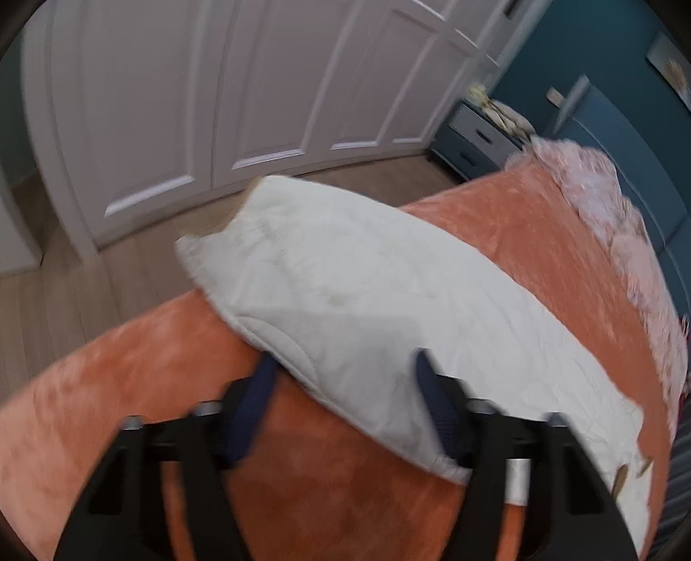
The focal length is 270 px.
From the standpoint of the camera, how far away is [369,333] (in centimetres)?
13.6

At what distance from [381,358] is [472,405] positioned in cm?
5.8

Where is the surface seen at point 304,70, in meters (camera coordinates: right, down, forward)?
(-0.111, -0.575, 0.582)

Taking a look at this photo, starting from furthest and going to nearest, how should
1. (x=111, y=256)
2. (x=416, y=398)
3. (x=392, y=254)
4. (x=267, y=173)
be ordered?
(x=267, y=173)
(x=111, y=256)
(x=392, y=254)
(x=416, y=398)

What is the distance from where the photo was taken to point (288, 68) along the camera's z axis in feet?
1.80

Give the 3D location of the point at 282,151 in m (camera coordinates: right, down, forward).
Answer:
(-0.204, -0.422, 0.810)

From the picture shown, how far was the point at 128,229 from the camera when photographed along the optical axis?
23.10 inches

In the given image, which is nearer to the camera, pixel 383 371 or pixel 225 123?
pixel 383 371

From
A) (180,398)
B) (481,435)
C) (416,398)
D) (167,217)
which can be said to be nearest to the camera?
(481,435)

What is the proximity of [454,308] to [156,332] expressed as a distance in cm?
17.1

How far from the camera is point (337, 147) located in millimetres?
978

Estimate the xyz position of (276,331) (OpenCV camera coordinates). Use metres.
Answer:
(-0.033, 0.024, 0.128)

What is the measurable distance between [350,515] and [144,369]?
120mm

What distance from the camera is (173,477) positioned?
0.07 metres

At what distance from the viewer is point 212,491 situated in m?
0.04

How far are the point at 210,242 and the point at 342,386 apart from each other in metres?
0.11

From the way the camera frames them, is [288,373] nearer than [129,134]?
Yes

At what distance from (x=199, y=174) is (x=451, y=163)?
130.1 centimetres

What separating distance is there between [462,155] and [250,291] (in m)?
1.53

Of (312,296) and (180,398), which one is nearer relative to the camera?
(180,398)

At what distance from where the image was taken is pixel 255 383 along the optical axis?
0.09 meters

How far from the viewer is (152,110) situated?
1.321 feet

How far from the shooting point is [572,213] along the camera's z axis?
0.69 m
